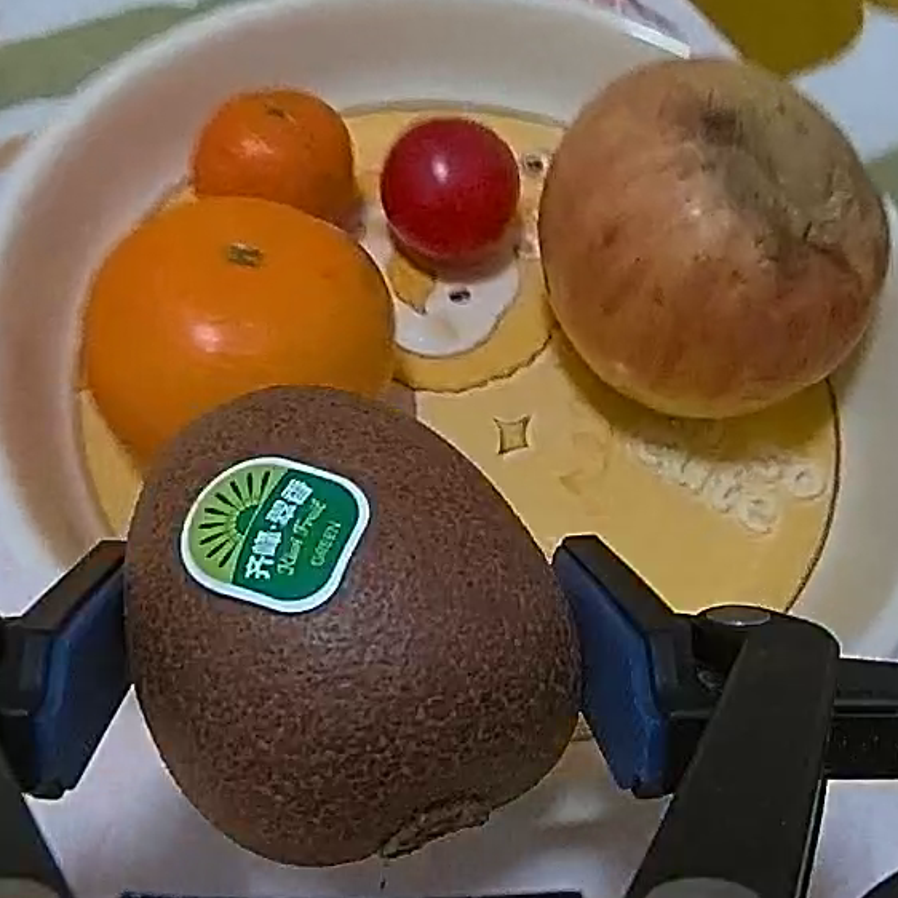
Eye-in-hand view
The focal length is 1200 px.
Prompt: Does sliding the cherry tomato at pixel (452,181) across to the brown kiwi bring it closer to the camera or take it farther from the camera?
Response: closer

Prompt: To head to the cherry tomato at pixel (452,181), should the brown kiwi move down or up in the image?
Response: up

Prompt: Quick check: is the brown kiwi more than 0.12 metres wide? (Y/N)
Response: N

